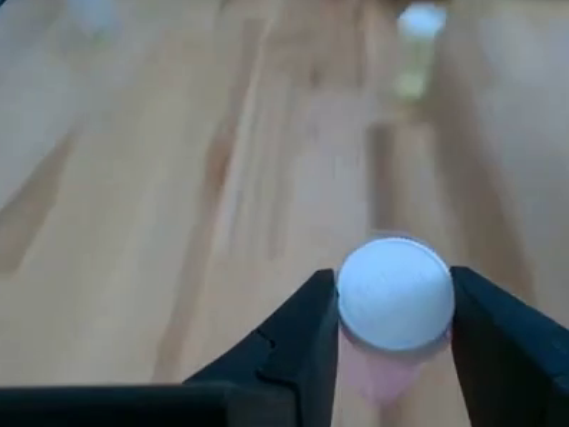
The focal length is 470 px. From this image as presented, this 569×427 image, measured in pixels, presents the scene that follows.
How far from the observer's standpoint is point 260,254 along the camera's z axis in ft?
0.82

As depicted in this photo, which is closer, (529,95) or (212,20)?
(529,95)

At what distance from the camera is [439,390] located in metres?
0.20

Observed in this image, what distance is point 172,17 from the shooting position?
1.348ft

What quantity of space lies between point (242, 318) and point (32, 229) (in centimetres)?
13.0

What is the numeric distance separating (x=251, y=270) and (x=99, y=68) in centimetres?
21.8

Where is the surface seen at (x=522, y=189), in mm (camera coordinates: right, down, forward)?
(147, -15, 270)

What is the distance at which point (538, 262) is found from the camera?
23.6cm

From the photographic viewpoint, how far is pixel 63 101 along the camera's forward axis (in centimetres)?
34.2

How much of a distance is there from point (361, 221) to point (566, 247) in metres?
0.12

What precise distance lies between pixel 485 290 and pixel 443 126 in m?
0.24

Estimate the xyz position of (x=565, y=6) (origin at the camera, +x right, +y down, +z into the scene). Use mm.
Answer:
(270, -201, 411)

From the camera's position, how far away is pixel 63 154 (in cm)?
30.8

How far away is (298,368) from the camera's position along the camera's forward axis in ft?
0.21

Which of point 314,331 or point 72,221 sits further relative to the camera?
point 72,221

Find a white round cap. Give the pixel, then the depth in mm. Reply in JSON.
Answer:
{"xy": [393, 294], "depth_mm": 96}

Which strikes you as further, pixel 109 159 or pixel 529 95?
pixel 529 95

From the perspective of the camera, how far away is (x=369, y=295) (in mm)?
97
